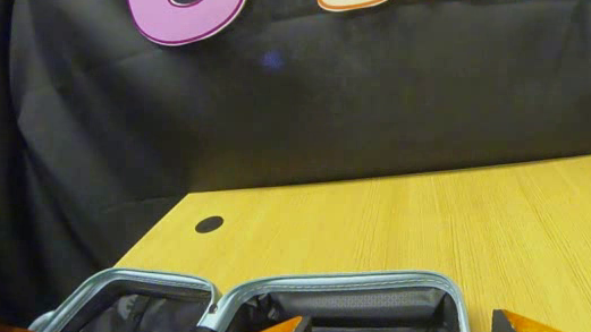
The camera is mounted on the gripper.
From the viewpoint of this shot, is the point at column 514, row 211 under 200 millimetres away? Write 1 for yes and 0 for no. 0
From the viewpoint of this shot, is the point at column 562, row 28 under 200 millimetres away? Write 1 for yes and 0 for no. 0
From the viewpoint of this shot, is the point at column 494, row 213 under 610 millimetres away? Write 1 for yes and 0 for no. 1
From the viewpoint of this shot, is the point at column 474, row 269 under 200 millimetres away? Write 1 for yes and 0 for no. 0
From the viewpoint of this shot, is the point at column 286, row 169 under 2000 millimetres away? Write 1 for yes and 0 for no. 1
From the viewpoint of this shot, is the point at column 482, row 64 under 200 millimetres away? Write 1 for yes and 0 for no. 0
